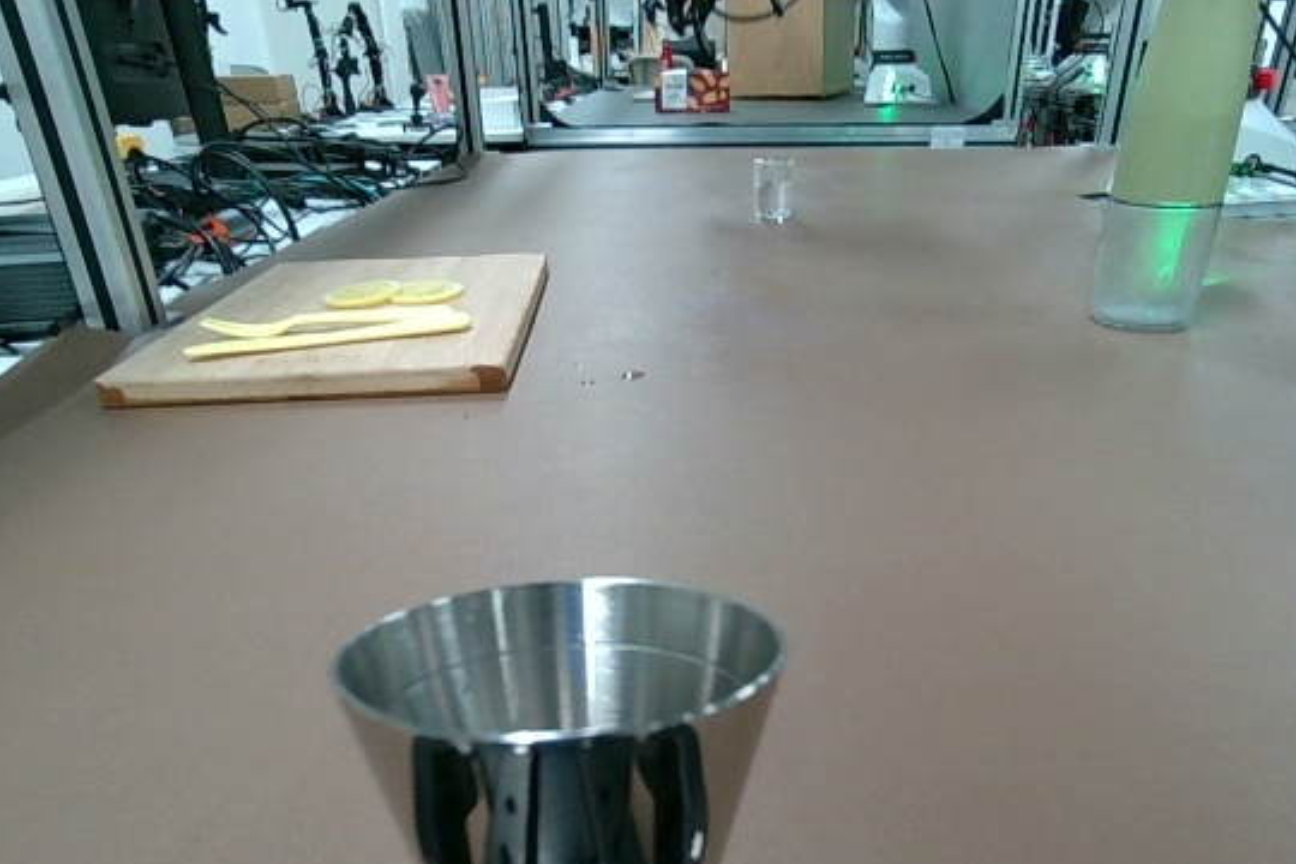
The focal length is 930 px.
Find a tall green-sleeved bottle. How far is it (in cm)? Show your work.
Pixel: (1191, 85)
Edges: (1123, 139), (1231, 161)
Size in the image = sqrt((1231 - 1123)**2 + (161 - 139)**2) = 110 px
Actual size ~ 6.8 cm
Depth = focal length * actual size / size in the image = 930 * 6.8 / 110 = 57.5 cm
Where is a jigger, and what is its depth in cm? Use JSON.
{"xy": [546, 769], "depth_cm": 8.9}
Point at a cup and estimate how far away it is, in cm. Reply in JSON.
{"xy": [771, 171], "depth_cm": 111.7}
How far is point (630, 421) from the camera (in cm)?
51.0
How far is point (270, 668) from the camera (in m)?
0.31
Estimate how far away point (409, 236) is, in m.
1.01
